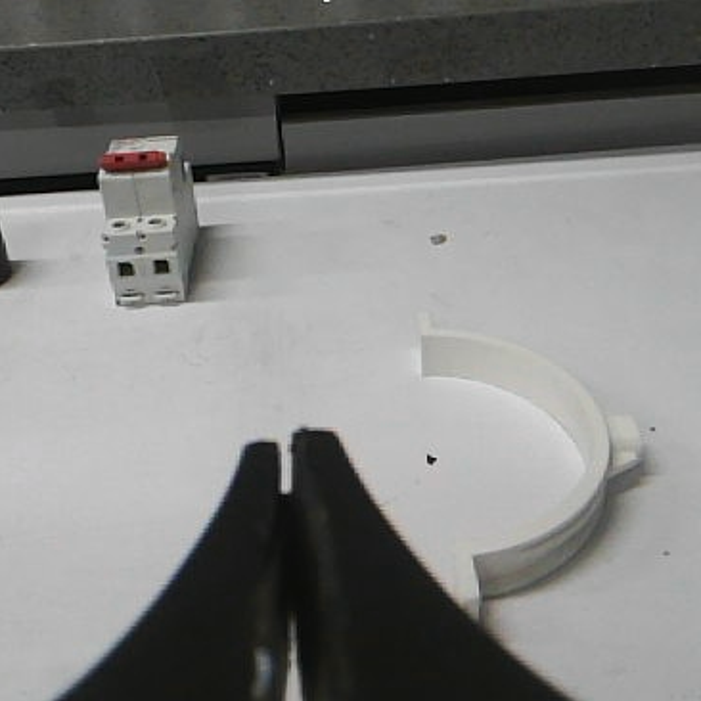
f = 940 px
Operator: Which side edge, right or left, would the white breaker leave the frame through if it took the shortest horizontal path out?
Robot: left
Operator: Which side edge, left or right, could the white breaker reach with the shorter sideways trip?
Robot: left
